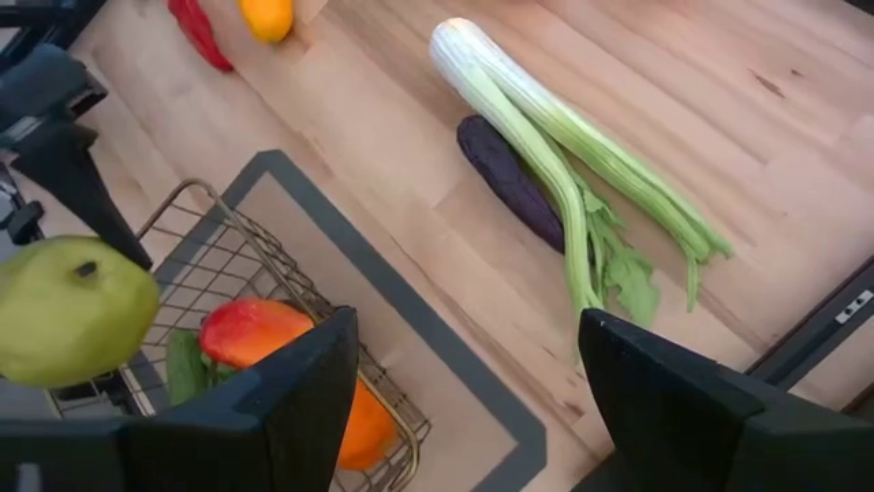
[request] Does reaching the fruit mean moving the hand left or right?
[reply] left
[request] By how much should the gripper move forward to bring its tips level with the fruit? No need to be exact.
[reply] 88 millimetres
